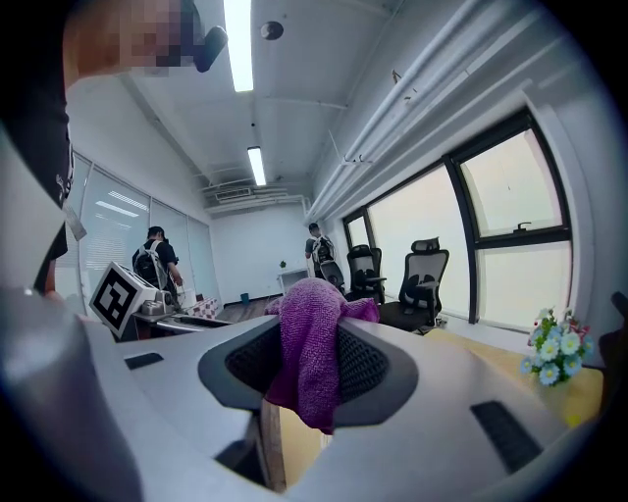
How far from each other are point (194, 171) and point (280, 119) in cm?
234.6

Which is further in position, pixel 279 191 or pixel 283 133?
pixel 279 191

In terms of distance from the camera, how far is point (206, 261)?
133.06 inches

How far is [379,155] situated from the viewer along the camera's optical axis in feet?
4.565

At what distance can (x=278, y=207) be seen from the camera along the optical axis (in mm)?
4363

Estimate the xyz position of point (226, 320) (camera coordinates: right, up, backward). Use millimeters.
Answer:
(-1829, -1642, -2851)

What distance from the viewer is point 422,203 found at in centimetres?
149.5

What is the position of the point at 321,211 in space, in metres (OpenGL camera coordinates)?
(0.287, 0.802, -3.338)

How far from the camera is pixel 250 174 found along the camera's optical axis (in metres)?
3.424

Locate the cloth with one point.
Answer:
[309,348]

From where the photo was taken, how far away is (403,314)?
3.603 ft

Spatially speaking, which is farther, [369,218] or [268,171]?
[268,171]

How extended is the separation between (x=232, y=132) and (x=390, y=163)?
2603mm

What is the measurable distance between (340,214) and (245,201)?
2.514 meters

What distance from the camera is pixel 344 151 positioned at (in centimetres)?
214.9

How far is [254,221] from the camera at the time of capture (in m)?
4.182

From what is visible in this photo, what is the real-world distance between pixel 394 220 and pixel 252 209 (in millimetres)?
3746

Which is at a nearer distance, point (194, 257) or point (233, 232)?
point (194, 257)
